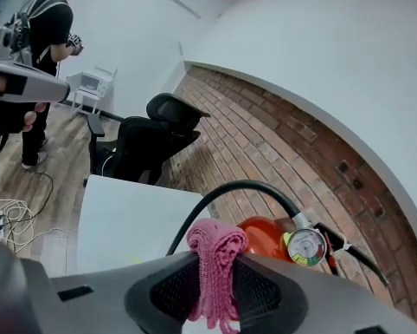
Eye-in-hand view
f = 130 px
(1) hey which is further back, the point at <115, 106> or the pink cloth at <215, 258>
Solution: The point at <115, 106> is the more distant one.
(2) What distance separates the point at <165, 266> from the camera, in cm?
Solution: Depth: 6.5 cm.
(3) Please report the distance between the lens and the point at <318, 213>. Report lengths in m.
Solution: Roughly 0.350 m.
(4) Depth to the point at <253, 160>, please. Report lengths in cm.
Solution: I'd estimate 62.4 cm.
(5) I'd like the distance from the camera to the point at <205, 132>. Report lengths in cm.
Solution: About 99.9 cm.
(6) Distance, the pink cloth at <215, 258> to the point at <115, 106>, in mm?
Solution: Roughly 2745 mm in a straight line.
